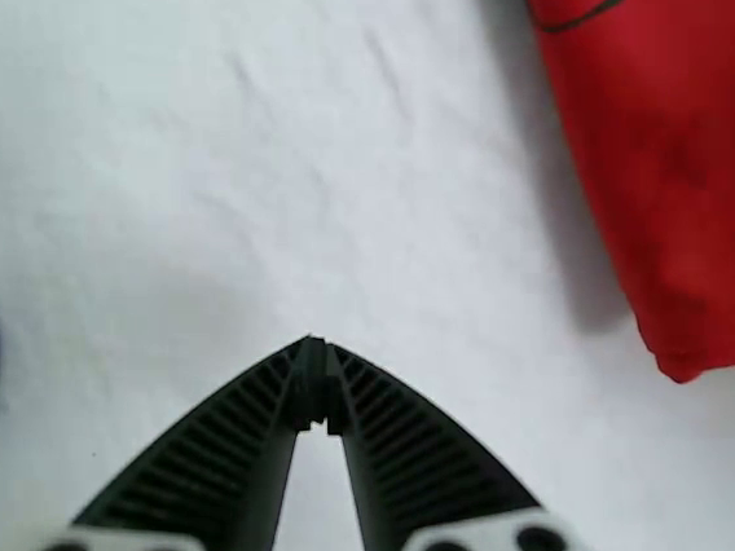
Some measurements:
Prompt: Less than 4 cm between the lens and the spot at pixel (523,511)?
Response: no

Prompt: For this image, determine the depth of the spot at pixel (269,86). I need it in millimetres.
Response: Looks like 165 mm.

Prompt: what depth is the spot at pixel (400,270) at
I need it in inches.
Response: Roughly 6.6 in from the viewpoint.

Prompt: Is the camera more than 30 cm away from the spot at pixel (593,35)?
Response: no

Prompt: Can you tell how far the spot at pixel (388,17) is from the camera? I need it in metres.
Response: It's roughly 0.159 m from the lens.

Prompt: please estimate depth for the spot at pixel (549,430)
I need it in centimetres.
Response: 17.0 cm from the camera.

